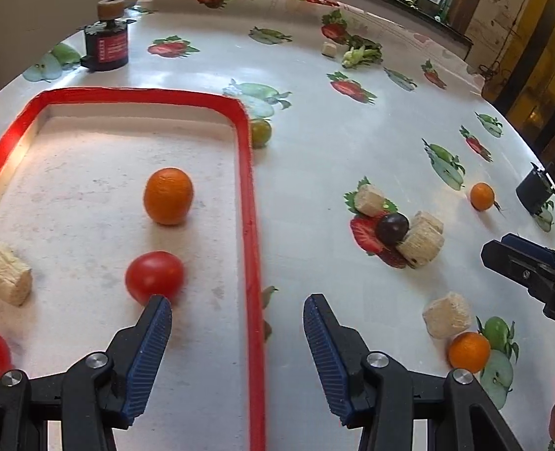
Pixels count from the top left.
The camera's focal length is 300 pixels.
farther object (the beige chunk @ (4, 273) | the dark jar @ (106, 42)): dark jar
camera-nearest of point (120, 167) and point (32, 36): point (120, 167)
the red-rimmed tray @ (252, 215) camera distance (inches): 7
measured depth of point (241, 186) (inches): 9
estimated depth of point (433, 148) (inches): 15
